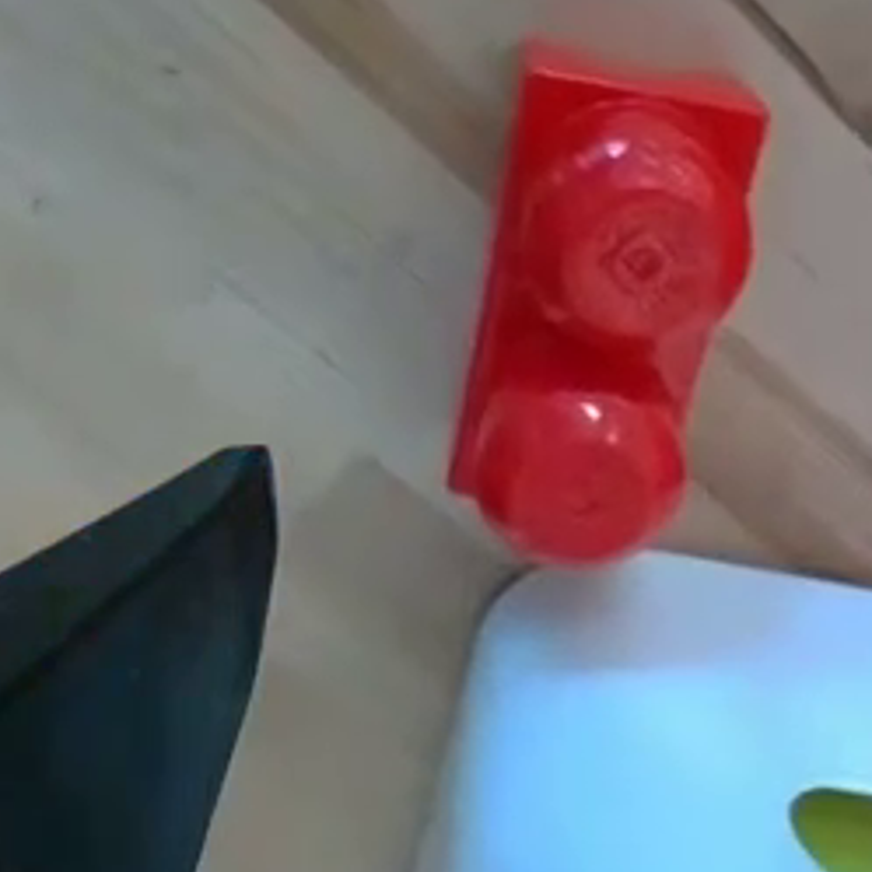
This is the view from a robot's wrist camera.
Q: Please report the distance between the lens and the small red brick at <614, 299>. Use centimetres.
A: 13.6 cm.
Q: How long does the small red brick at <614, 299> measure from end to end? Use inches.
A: 2.5 in.
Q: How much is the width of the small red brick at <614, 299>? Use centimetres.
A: 3.0 cm.
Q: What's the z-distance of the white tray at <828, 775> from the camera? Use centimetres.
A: 14.5 cm.
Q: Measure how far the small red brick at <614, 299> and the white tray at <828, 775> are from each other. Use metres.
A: 0.067 m.
